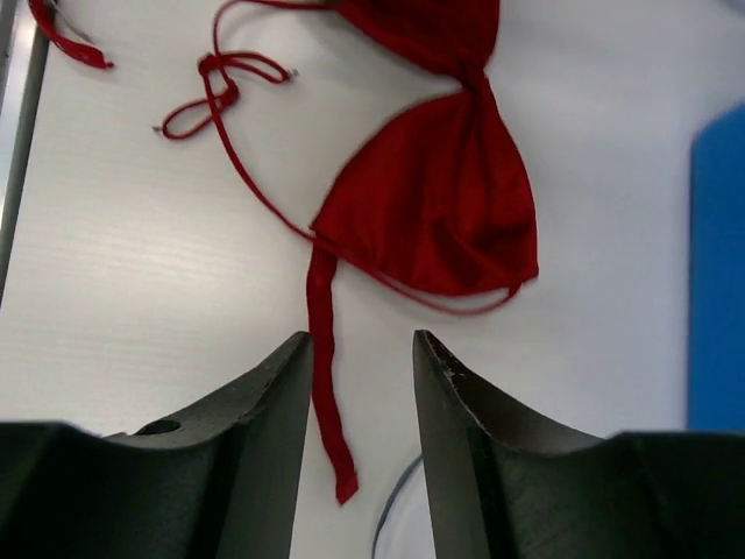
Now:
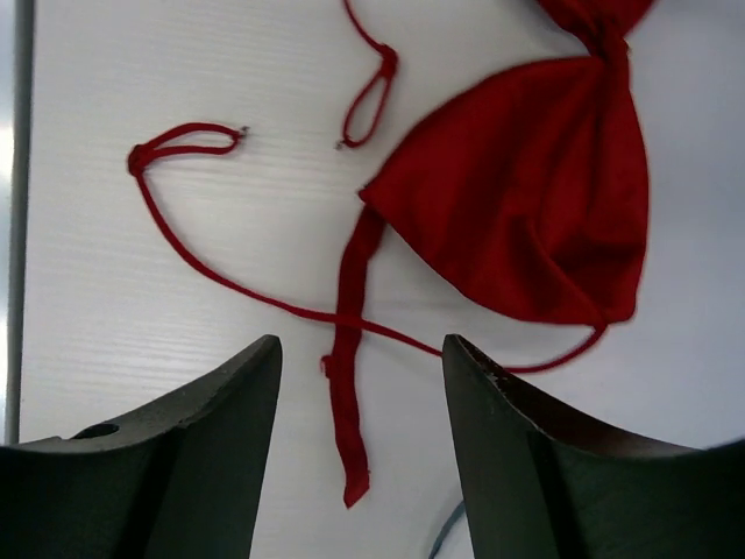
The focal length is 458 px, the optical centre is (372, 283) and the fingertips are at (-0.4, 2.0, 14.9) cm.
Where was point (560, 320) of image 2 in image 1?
[484, 289]
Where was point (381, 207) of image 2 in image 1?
[329, 234]
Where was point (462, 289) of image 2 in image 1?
[406, 282]
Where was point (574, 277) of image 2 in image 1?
[488, 255]
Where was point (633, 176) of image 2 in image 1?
[514, 171]
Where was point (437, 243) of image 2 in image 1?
[379, 254]
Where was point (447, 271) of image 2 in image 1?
[392, 272]
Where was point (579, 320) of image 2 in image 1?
[498, 285]
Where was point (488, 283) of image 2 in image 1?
[425, 274]
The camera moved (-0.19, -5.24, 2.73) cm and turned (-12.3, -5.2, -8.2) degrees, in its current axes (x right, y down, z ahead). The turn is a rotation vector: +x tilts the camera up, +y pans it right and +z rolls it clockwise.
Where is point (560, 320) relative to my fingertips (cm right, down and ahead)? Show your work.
Match in image 1: (484, 289)
Lens distortion: small
Without the rotation = (484, 289) rotated by (12.3, 5.2, 8.2) degrees = (537, 208)
Disparity in y = 208 - 320 = -112 px
Pixels from centre = 208 - 283 = -75 px
Depth = (focal length * move down - pixels from centre * move ahead) / disparity = (458 * (-5.24) - (-75) * 2.73) / (-112) = (-2399.92 - (-204.75)) / (-112) = -2195.17 / (-112) = 19.6 cm
Right of the camera = (x - centre x) * depth / focal length = (560 - 372) * 19.6 / 458 = 8.0 cm
Down from the camera = (y - centre y) * depth / focal length = (320 - 283) * 19.6 / 458 = 1.6 cm
Offset = (right, down, depth) - fingertips = (8.0, 1.6, 19.6) - (-0.4, 2.0, 14.9) = (8.4, -0.4, 4.7) cm
Between the fingers? no
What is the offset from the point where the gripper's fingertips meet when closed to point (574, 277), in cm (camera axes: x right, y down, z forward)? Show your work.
Match in image 1: (488, 255)
Lens distortion: small
Without the rotation = (488, 255) rotated by (12.3, 5.2, 8.2) degrees = (549, 173)
Disparity in y = 173 - 277 = -104 px
Pixels from centre = 173 - 283 = -110 px
Depth = (focal length * move down - pixels from centre * move ahead) / disparity = (458 * (-5.24) - (-110) * 2.73) / (-104) = (-2399.92 - (-300.3)) / (-104) = -2099.62 / (-104) = 20.2 cm
Right of the camera = (x - centre x) * depth / focal length = (574 - 372) * 20.2 / 458 = 8.9 cm
Down from the camera = (y - centre y) * depth / focal length = (277 - 283) * 20.2 / 458 = -0.3 cm
Offset = (right, down, depth) - fingertips = (8.9, -0.3, 20.2) - (-0.4, 2.0, 14.9) = (9.3, -2.3, 5.3) cm
Between the fingers? no
